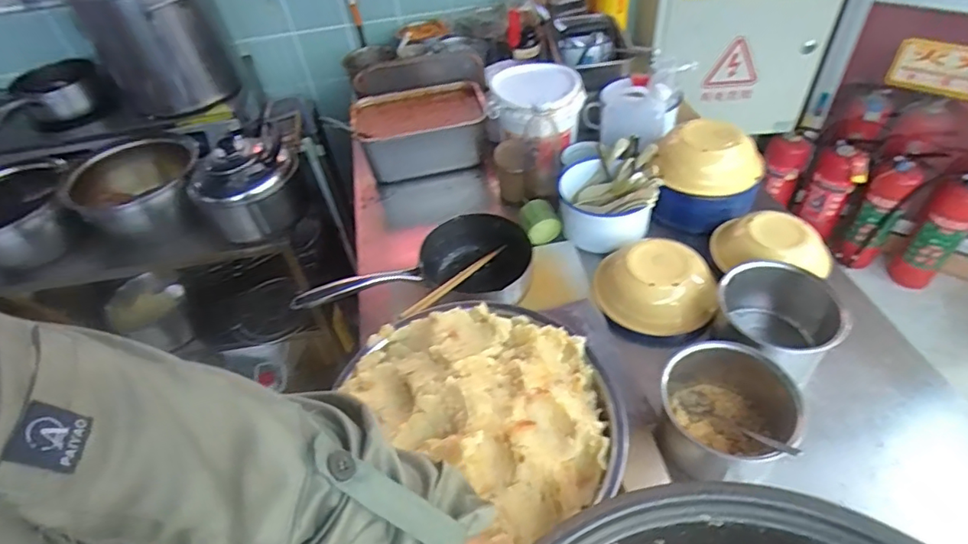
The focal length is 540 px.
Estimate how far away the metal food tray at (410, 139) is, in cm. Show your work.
Edge pixels: (353, 136), (486, 113)
Real size ≈ 28.1 cm
Size in pixels = sqrt((486 - 353)^2 + (136 - 113)^2) = 135 px
Depth = focal length * real size / size in pixels = 540 * 28.1 / 135 = 112.4 cm
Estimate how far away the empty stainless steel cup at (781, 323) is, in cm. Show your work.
Edge pixels: (722, 276), (838, 345)
Real size ≈ 18.9 cm
Size in pixels = sqrt((838 - 722)^2 + (345 - 276)^2) = 135 px
Depth = focal length * real size / size in pixels = 540 * 18.9 / 135 = 75.6 cm
